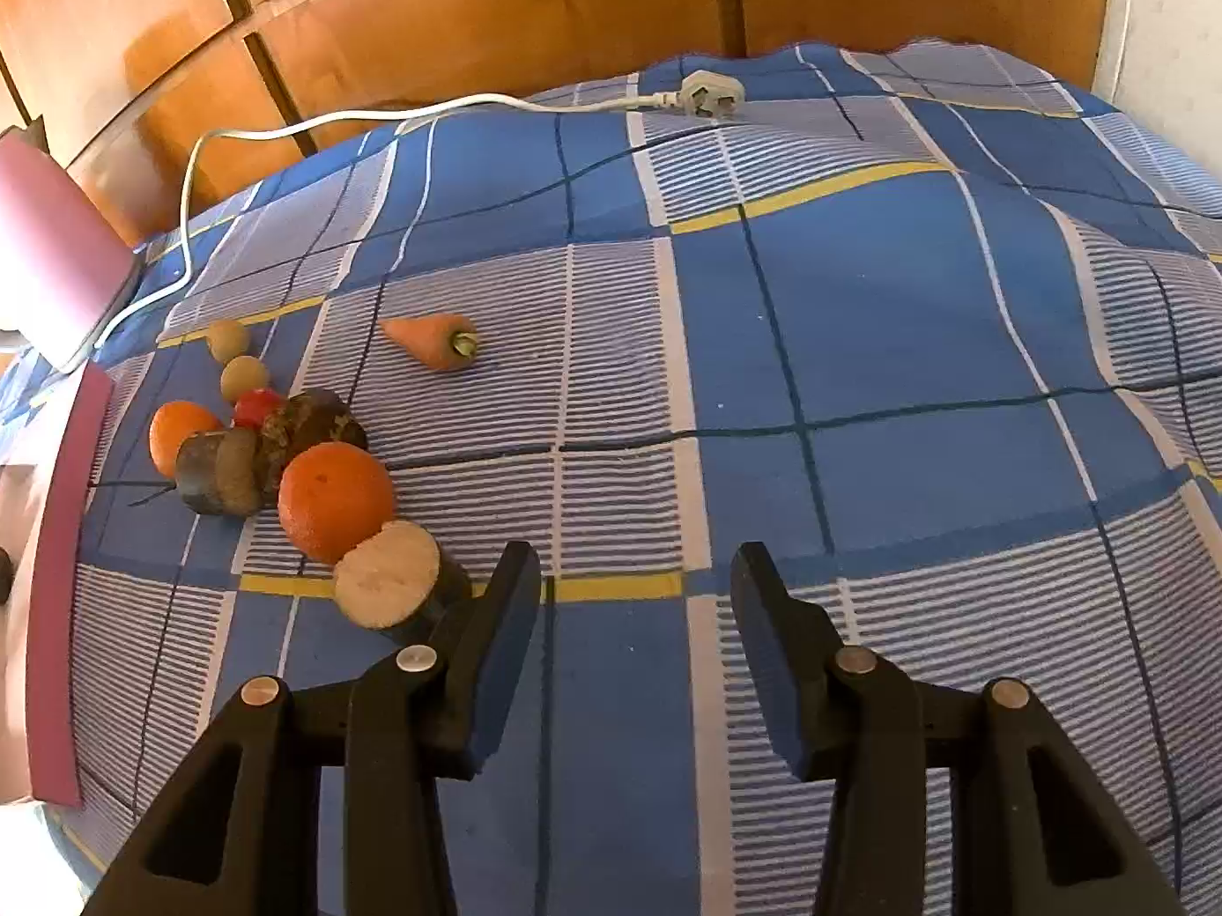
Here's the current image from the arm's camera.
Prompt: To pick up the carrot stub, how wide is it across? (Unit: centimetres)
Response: 2.1

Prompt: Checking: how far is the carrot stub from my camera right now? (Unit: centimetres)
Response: 18.7

